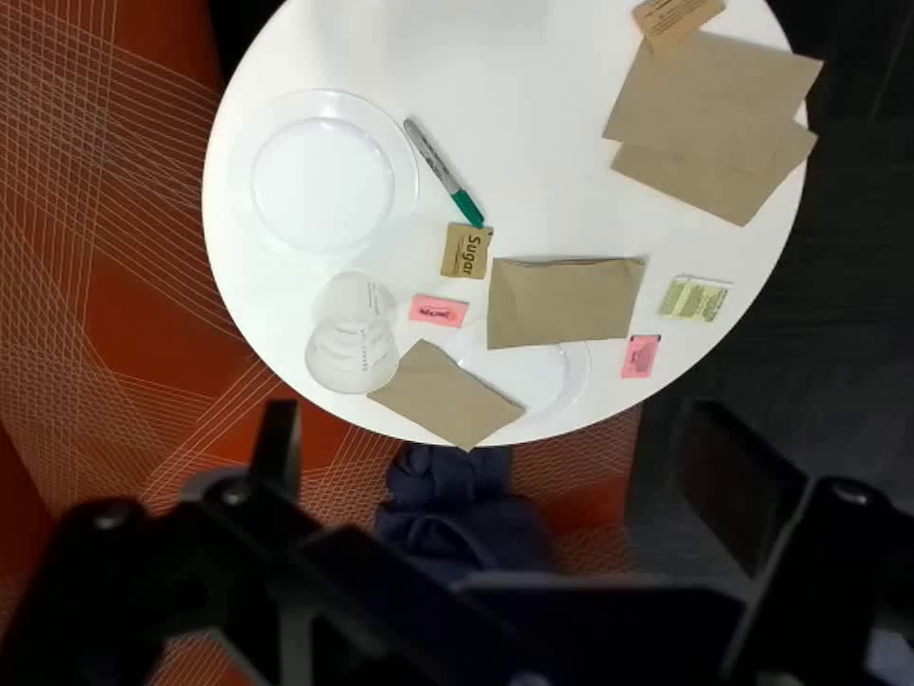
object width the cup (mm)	85
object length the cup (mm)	123
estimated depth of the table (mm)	650
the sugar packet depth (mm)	740
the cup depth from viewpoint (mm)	706
